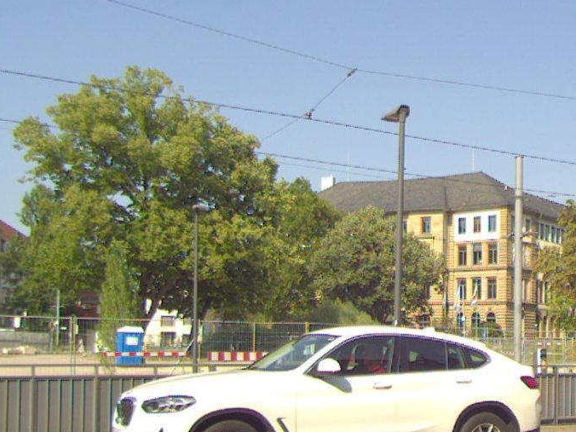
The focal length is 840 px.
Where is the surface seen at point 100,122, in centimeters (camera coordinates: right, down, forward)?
(-1242, -597, 6167)

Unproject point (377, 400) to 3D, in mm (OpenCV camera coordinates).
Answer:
(899, 1805, 8394)

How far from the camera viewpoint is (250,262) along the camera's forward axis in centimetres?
6530

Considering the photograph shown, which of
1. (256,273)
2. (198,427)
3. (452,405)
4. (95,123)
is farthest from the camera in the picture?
(256,273)

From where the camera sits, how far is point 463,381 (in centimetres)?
883

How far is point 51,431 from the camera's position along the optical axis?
10380 millimetres

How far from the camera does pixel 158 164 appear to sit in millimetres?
63554

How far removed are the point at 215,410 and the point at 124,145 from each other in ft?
189

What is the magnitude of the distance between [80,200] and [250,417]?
5297 cm

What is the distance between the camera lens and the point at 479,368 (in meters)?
8.96

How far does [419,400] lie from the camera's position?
8.57 m

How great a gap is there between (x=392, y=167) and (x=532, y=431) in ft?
15.7

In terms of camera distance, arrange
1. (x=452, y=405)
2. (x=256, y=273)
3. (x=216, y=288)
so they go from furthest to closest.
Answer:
(x=256, y=273) → (x=216, y=288) → (x=452, y=405)

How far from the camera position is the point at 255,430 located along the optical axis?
7914 mm

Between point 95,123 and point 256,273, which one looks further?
point 256,273

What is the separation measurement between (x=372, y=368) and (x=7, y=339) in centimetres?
7453

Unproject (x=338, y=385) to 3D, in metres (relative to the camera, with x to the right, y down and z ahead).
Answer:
(0.51, 1.62, 8.27)

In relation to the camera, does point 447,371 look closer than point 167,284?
Yes

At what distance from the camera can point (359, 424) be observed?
8286mm

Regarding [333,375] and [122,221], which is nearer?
[333,375]

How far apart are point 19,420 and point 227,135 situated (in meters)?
60.9

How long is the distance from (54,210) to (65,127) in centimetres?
1311

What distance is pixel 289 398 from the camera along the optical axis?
8065 millimetres
